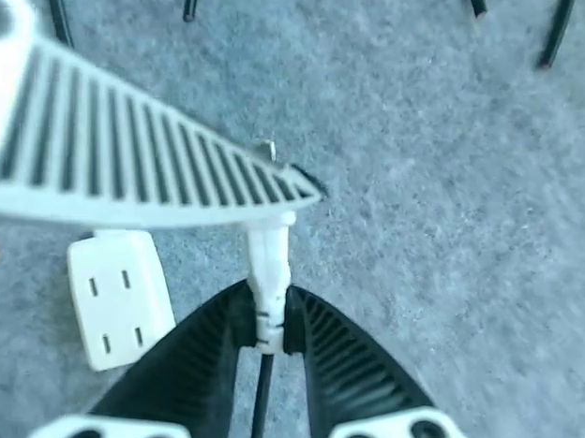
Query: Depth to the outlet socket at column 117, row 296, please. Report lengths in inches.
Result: Looks like 6.1 in.
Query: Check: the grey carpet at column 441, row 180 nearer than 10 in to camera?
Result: Yes.
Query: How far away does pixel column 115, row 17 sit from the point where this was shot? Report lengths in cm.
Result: Roughly 17.2 cm from the viewpoint.
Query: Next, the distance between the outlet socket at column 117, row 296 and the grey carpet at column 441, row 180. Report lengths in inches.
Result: Looks like 5.4 in.
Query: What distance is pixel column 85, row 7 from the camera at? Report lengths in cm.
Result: 17.1 cm.
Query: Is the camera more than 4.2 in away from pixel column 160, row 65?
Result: Yes.
